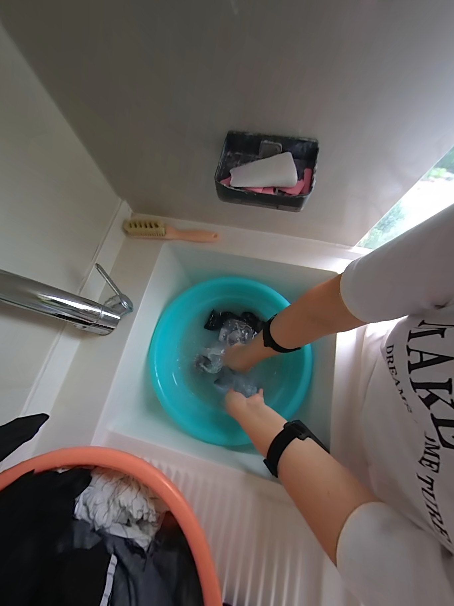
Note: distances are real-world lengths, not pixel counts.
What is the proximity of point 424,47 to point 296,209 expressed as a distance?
0.593 feet

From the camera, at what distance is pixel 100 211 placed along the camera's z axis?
446mm

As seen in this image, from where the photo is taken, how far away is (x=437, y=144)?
14.30 inches

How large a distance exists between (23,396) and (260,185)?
1.600 feet

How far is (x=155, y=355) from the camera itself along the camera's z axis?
50.4cm

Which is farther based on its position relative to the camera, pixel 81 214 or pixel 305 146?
pixel 81 214

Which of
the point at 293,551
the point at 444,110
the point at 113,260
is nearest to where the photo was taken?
the point at 444,110

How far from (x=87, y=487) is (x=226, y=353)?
1.124 ft

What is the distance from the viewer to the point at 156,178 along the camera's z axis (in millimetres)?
443

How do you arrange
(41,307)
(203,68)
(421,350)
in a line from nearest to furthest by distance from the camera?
1. (41,307)
2. (421,350)
3. (203,68)

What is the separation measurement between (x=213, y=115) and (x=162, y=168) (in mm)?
188

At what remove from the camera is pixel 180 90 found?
0.878ft

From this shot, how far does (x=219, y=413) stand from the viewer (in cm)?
51.3

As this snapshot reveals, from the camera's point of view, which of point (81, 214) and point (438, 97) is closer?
point (438, 97)

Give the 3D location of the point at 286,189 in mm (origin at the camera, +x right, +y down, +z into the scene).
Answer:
(81, -154, 278)

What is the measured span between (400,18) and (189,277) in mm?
538

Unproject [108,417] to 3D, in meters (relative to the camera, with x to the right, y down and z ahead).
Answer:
(-0.242, 0.234, 0.416)

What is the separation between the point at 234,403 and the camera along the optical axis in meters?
0.397

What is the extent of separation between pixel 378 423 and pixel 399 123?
43.8cm

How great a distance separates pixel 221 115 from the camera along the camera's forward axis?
0.265 metres

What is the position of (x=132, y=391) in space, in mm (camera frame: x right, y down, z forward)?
(-225, 211, 487)

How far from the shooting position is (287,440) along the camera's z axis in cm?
31.5

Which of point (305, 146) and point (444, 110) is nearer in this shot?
point (305, 146)
